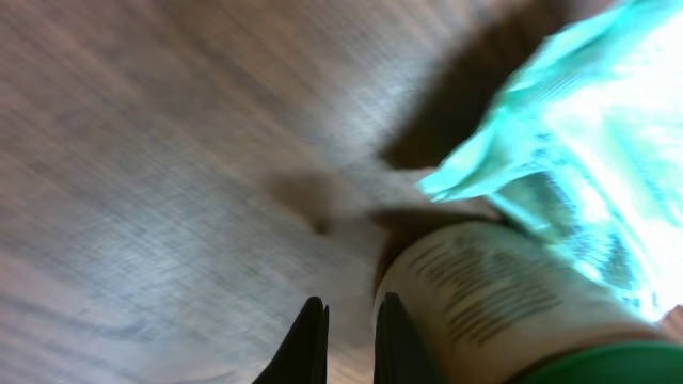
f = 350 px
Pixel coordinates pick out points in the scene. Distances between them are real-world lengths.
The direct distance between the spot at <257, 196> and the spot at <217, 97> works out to 1.3 inches.
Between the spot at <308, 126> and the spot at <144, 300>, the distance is 3.2 inches.
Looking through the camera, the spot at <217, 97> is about 4.0 inches away.
